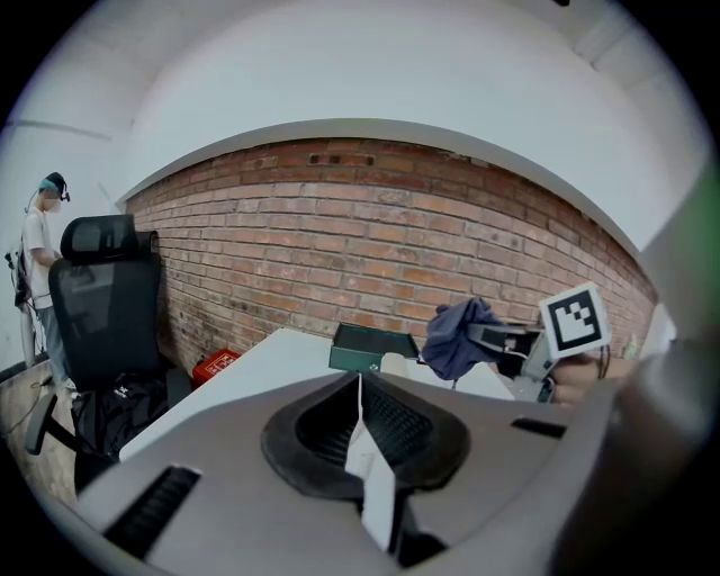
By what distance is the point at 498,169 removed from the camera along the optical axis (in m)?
0.420

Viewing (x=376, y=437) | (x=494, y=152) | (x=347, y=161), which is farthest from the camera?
(x=347, y=161)

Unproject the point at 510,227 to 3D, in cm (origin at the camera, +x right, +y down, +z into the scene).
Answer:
(51.6, -20.7, 45.4)

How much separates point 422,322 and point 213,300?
0.936 meters

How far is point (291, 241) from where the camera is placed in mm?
567

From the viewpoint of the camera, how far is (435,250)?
50.8 cm

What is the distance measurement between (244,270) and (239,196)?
12.38 inches

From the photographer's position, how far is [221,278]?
0.644 m

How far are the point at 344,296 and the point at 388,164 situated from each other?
18.27 inches

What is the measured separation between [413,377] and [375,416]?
0.320 meters

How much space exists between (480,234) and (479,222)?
41 millimetres

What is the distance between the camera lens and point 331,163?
0.500 m

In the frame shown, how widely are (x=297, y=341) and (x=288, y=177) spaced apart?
59.4cm

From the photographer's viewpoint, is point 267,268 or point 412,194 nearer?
point 412,194

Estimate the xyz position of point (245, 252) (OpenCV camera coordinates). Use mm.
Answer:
(-460, -143, 602)

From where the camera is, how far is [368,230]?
527mm

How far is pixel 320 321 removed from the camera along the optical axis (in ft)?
1.981

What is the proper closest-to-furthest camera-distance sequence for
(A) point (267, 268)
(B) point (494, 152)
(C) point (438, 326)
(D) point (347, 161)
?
(C) point (438, 326) < (B) point (494, 152) < (D) point (347, 161) < (A) point (267, 268)

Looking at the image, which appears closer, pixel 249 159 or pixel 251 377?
pixel 251 377

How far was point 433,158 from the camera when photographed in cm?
45.1

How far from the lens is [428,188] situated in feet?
1.559

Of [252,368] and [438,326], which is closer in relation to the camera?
[438,326]

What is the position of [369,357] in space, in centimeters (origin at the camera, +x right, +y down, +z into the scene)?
(2.5, 18.6, 43.4)
